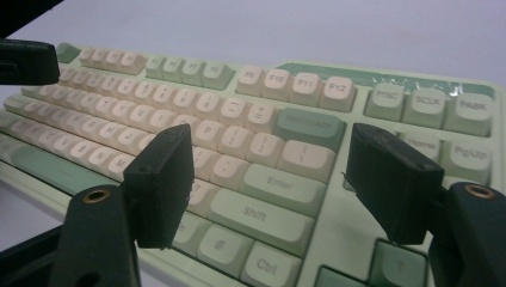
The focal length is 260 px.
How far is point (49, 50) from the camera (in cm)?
16.6
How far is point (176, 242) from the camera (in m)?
0.122
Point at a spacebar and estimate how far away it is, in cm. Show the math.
Position in the image: (71, 177)
Edges: (57, 187), (68, 162)
Size in pixels = sqrt((68 - 57)**2 + (187 - 162)**2) = 27 px
True size ~ 1.7 cm
Depth = focal length * true size / size in pixels = 260 * 1.7 / 27 = 16.4 cm
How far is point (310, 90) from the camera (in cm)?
15.1
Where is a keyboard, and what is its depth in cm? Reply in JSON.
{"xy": [279, 229], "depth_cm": 11.5}
